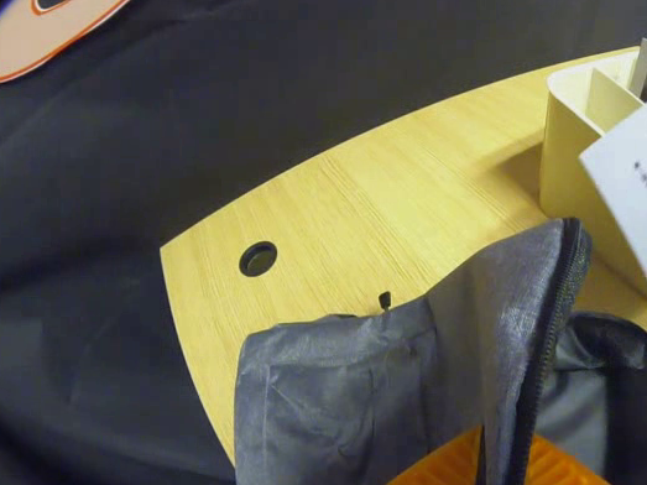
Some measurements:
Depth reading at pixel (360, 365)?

approx. 0.336 m

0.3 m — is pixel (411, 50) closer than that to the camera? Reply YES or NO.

NO

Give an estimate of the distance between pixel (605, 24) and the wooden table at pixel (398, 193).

approx. 0.599 m

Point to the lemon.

There isn't a lemon in this view.

